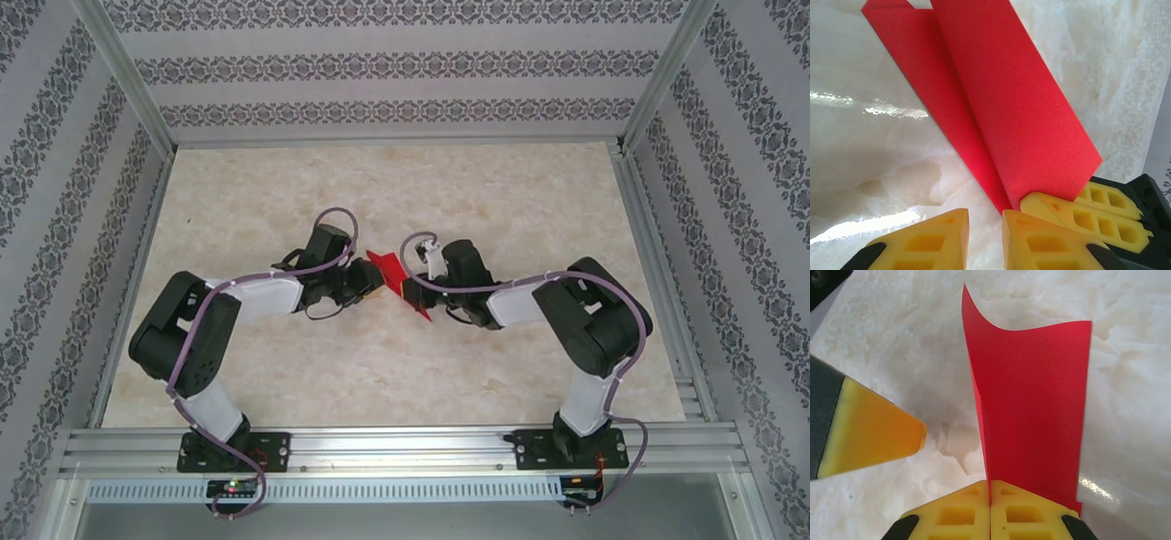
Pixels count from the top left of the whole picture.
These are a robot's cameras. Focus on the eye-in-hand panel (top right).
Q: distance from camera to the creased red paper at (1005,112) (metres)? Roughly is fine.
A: 0.10 m
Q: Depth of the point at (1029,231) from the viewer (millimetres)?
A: 72 mm
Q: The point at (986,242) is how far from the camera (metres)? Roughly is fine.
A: 0.16 m
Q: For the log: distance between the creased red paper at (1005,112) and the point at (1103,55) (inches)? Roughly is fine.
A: 8 in
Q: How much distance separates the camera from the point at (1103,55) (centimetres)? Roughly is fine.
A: 24 cm
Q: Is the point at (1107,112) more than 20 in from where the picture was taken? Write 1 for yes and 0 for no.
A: 0
